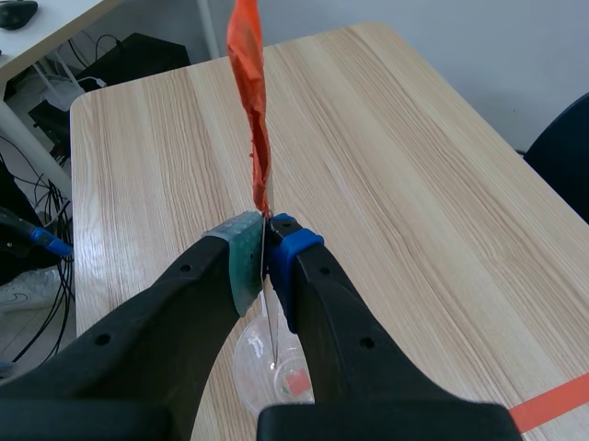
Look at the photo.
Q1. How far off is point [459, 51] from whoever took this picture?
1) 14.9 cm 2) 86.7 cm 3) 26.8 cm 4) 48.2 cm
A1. 2

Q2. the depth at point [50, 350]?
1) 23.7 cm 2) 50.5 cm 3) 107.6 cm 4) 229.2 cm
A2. 3

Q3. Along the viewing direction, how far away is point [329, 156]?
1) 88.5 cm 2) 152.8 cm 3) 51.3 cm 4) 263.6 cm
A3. 3

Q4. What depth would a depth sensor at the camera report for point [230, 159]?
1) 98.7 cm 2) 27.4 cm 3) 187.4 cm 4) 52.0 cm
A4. 4

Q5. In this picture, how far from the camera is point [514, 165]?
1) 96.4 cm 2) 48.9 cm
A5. 2

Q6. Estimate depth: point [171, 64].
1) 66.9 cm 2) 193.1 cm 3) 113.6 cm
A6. 3

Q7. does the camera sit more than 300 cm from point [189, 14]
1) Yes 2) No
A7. 2

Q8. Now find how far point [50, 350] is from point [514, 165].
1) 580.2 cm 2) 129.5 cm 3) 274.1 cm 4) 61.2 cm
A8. 2

